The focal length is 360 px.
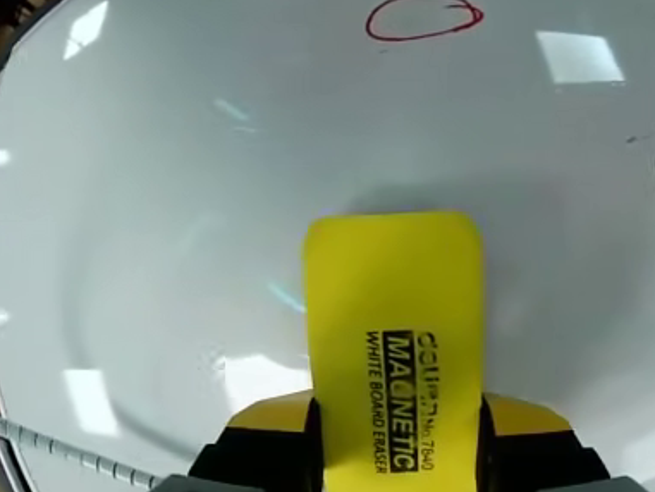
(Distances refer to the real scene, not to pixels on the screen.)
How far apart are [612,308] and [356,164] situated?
111 millimetres

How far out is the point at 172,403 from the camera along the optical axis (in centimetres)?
13.9

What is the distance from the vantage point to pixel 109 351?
0.149 metres

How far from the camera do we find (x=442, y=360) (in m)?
0.083

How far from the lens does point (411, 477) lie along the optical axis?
0.272ft

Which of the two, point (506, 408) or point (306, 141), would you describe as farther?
point (306, 141)

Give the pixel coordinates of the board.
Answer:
(183,162)

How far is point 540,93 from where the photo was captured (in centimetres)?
11.3

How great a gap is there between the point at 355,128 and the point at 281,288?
0.064 metres

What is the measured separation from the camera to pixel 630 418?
96 mm

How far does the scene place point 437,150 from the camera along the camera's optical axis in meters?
0.121

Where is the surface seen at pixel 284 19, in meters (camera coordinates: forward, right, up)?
(0.139, -0.024, 0.100)

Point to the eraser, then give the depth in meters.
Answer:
[394,338], 0.086 meters

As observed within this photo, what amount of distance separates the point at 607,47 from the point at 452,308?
0.457ft

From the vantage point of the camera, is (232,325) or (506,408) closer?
(506,408)

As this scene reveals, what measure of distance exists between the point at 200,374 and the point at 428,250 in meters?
0.106

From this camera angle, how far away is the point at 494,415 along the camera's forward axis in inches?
3.01

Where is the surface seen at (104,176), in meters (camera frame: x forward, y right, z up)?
(0.156, -0.115, 0.033)

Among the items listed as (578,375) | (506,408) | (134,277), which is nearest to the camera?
(506,408)
